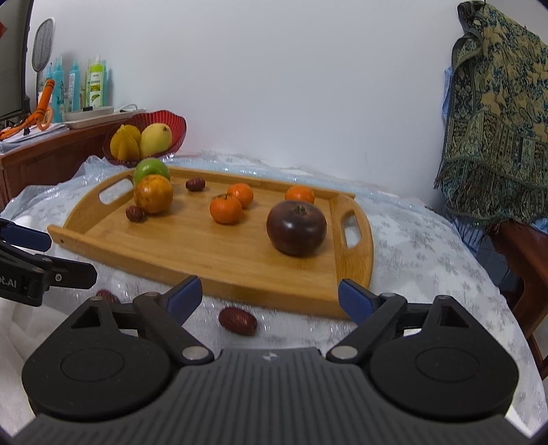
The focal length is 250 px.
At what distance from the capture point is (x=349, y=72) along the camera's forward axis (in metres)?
0.58

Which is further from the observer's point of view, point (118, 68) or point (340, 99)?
point (118, 68)

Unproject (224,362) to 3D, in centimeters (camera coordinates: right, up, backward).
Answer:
(-1.1, -3.4, -5.3)

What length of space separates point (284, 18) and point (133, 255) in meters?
0.69

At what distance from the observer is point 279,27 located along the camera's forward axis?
55.4cm

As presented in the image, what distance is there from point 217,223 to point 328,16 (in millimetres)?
626

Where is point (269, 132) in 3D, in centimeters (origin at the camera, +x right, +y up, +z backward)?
(-0.7, 24.5, -69.7)

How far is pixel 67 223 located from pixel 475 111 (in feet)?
2.80

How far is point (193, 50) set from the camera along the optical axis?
0.62 meters

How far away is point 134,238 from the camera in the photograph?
263mm

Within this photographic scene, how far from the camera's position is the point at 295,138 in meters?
0.69

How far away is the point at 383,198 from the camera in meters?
0.50

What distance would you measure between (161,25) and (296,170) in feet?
2.17

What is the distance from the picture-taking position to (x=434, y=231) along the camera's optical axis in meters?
0.41

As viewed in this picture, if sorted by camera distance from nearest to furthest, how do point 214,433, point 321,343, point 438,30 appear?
1. point 214,433
2. point 321,343
3. point 438,30

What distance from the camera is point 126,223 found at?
285mm

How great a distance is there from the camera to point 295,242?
254 mm

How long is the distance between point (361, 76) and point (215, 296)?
643 millimetres

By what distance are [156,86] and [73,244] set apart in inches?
26.79

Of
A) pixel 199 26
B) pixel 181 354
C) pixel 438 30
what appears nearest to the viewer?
pixel 181 354

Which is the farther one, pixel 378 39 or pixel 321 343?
pixel 378 39

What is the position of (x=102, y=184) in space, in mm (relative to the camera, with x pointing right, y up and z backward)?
(-243, 49, -306)
